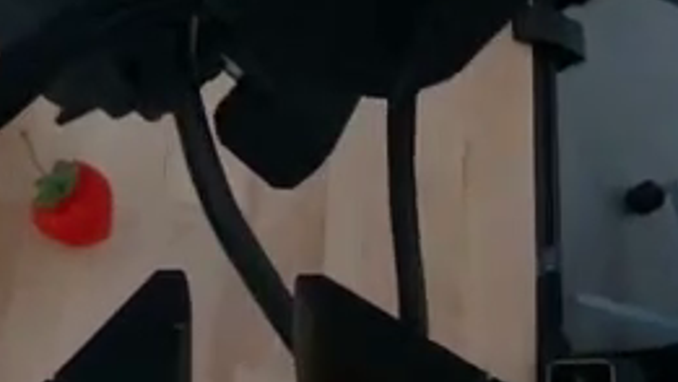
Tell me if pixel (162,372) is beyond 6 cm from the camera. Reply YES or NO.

YES

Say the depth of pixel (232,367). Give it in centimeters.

The depth is 43.0 cm.

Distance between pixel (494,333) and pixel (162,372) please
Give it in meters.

Just about 0.470 m.

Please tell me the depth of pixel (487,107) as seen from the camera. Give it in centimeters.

It's 57.3 cm away.

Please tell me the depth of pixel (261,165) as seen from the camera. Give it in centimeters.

Around 28.3 cm.

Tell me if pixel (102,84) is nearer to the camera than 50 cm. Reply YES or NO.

YES

